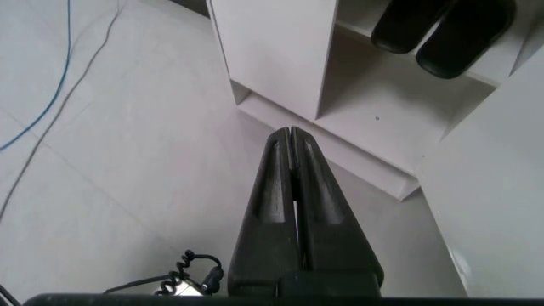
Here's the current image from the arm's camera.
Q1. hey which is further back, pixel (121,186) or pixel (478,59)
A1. pixel (121,186)

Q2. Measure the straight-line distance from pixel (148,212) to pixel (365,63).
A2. 0.780 m

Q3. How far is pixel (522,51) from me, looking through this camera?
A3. 0.441 m

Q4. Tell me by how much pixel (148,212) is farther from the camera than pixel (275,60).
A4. 0.258 m

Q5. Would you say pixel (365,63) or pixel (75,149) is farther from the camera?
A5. pixel (75,149)

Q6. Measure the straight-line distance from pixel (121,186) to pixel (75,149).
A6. 0.243 m

